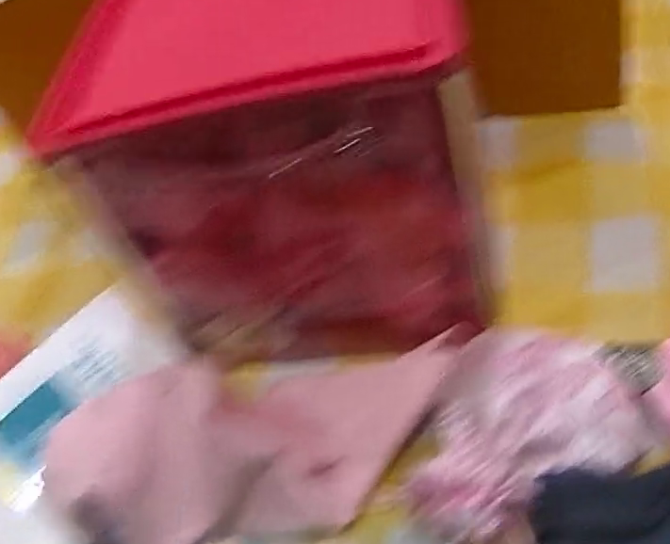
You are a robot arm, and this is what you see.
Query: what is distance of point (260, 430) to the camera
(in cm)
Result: Approximately 20.4 centimeters.
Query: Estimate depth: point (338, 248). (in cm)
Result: Approximately 20.8 centimeters.
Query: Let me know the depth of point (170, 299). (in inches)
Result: Approximately 9.1 inches.
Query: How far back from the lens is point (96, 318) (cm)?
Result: Approximately 24.1 centimeters.
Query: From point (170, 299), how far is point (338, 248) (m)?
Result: Approximately 0.062 meters.
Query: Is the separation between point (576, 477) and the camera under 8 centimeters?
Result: No.
